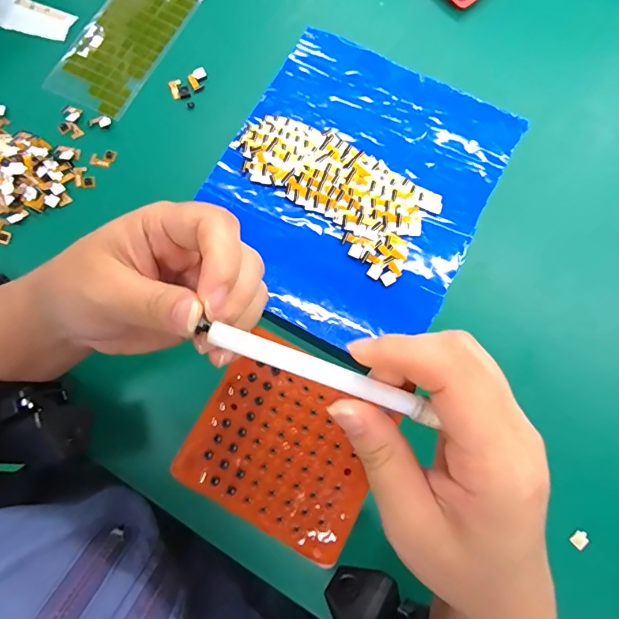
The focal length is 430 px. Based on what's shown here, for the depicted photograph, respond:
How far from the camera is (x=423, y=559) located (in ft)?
0.53

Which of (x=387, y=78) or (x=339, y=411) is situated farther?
(x=387, y=78)

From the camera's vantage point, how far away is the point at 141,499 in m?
0.27

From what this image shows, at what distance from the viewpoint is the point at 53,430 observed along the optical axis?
0.24 meters

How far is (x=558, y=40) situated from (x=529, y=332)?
244mm

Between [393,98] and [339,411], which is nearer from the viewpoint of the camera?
[339,411]

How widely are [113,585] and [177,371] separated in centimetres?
12.4

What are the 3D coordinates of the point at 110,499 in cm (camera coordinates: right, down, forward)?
(-12.0, 11.4, 26.3)

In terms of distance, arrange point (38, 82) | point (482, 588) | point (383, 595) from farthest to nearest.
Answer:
point (38, 82), point (383, 595), point (482, 588)

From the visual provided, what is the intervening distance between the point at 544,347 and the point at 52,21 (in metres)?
0.47

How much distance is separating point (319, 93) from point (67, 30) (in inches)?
8.70

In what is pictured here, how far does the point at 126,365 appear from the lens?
0.29m

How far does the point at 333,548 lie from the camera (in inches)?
8.24

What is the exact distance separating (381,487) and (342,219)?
0.671 feet

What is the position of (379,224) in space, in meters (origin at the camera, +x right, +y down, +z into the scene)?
(0.051, -0.063, 0.317)

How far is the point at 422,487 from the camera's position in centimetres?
15.8

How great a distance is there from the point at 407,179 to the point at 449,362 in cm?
21.6

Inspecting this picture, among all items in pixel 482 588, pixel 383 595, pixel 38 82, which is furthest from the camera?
pixel 38 82

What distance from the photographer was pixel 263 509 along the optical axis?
21.1 cm

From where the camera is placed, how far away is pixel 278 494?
213 millimetres

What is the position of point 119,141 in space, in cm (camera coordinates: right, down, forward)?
(-14.8, -13.2, 33.0)

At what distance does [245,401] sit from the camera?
22.0 cm
